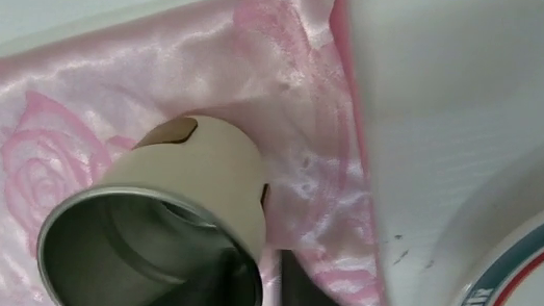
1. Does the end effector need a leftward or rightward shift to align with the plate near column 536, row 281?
Relative to the end effector, the plate near column 536, row 281 falls on the right.
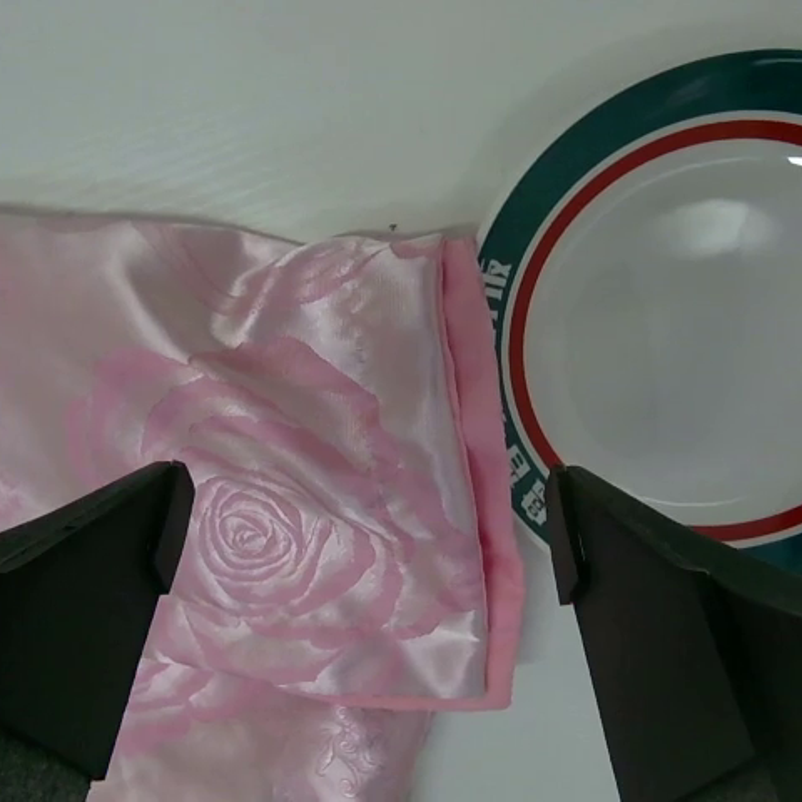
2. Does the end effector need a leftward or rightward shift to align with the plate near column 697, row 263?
Relative to the end effector, the plate near column 697, row 263 falls on the right.
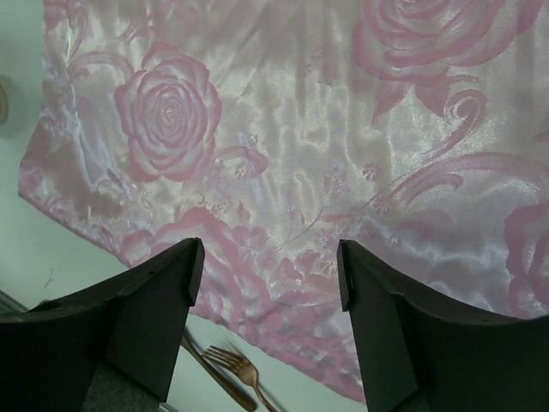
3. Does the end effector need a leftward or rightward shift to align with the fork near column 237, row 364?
Relative to the end effector, the fork near column 237, row 364 falls on the left.
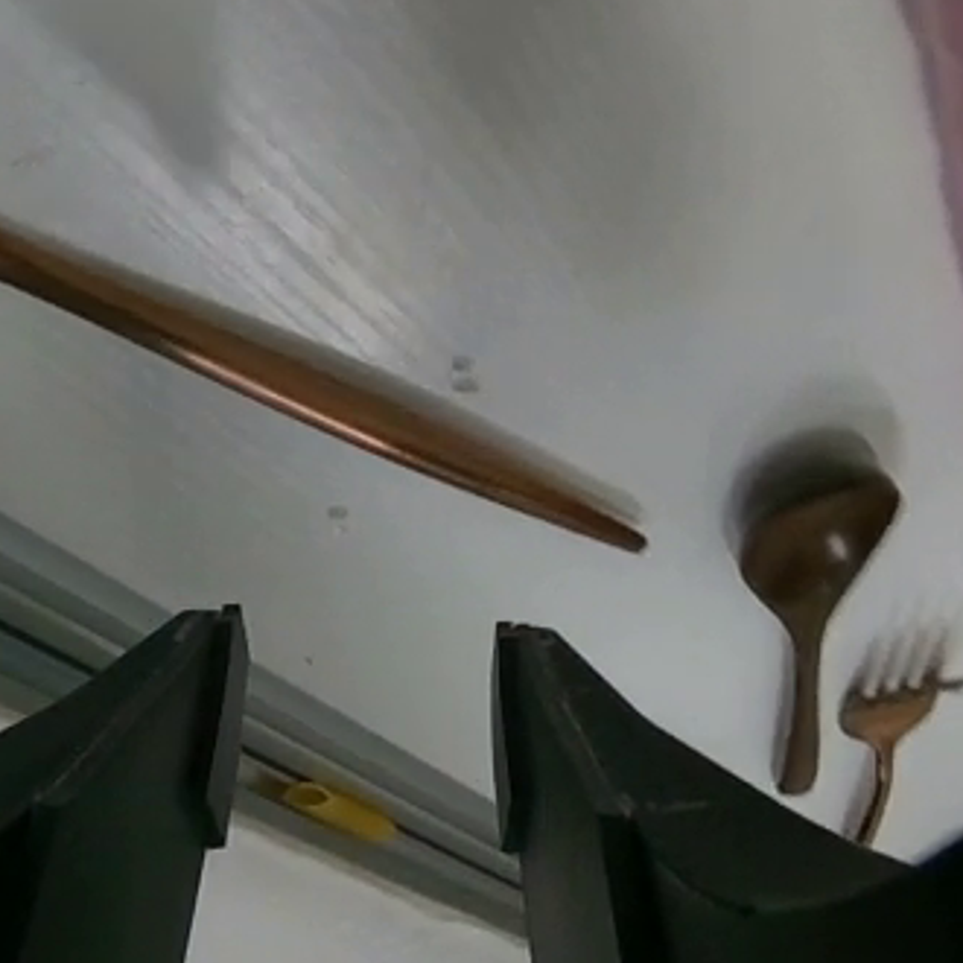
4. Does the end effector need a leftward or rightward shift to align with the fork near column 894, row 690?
Relative to the end effector, the fork near column 894, row 690 falls on the right.
